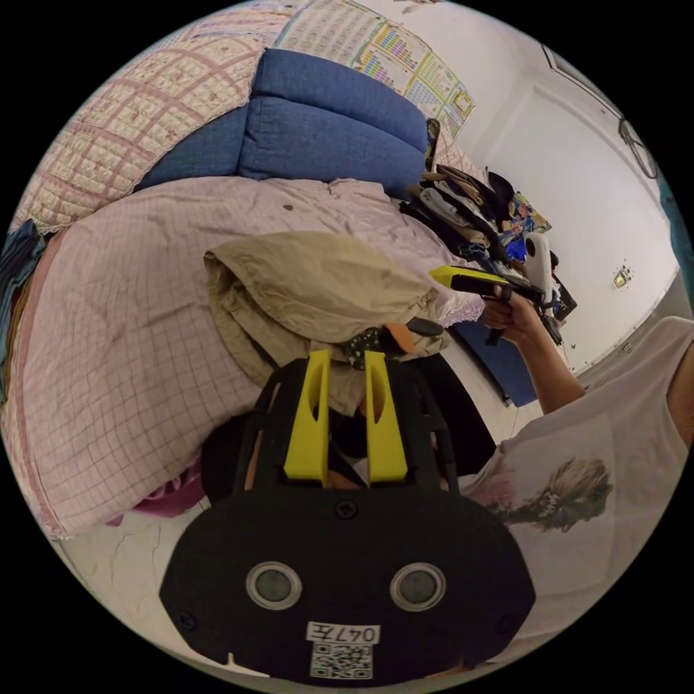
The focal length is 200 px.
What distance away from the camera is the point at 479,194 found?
60.5 centimetres

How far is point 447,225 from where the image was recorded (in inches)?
31.50

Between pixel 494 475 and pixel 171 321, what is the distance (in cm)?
60.3

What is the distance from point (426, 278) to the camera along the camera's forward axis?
55.6 centimetres

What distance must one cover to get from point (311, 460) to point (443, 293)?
2.091ft

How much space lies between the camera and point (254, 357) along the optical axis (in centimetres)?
24.3

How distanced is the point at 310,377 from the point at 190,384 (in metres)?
0.195

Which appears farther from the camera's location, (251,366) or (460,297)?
(460,297)

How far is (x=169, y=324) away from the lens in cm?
20.9

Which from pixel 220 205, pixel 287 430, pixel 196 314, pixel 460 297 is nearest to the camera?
pixel 287 430

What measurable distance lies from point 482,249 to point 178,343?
1.224 metres

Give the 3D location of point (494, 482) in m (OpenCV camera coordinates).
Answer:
(0.271, 0.247, 0.277)

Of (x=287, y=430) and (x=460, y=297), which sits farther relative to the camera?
(x=460, y=297)

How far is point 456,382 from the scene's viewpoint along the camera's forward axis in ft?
1.166

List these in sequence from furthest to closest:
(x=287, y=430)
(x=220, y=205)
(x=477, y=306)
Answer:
(x=477, y=306), (x=220, y=205), (x=287, y=430)

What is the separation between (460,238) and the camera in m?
0.793

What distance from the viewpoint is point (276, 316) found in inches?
10.58

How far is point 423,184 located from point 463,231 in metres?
0.339

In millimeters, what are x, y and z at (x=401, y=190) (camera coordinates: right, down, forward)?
(307, -978, 985)

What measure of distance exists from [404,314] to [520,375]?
1532 millimetres

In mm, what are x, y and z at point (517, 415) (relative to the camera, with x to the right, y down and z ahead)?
(1559, 598, 1470)

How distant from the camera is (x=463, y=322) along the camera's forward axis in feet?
4.733
